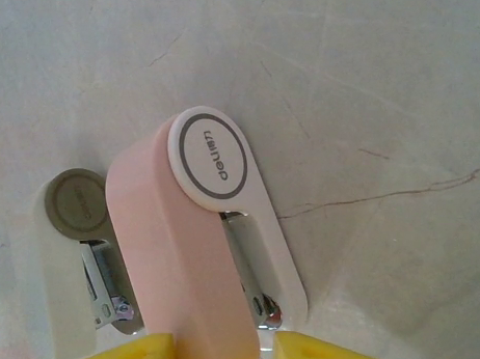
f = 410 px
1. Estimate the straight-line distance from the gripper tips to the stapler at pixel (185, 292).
0.017 m
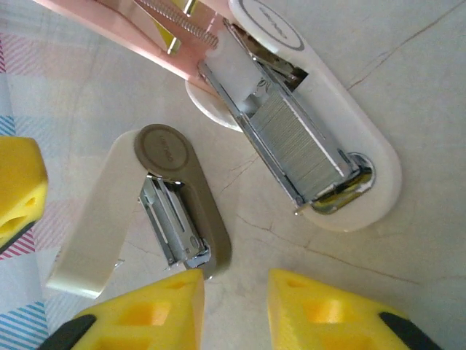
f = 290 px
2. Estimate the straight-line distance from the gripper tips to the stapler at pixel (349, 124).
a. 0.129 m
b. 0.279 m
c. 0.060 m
c.
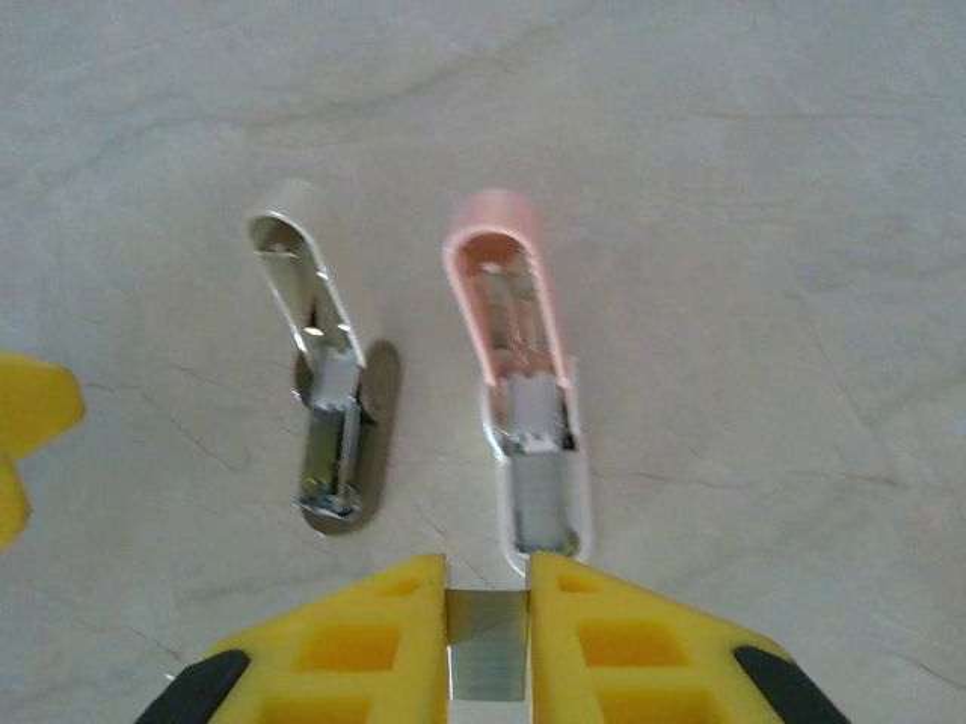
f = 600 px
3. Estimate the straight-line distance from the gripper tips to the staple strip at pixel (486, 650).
0.011 m
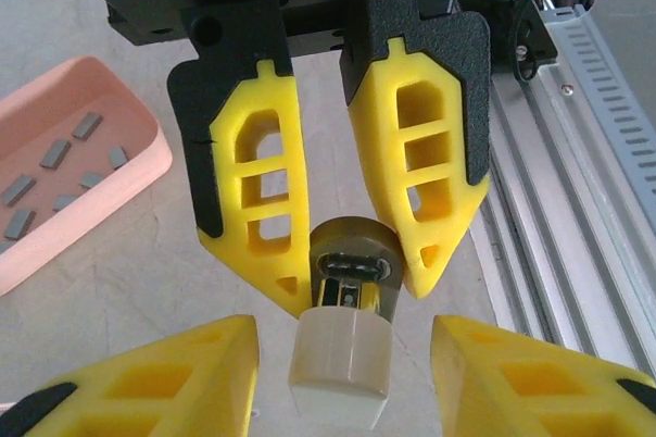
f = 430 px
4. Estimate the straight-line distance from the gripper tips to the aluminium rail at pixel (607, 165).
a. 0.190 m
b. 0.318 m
b.
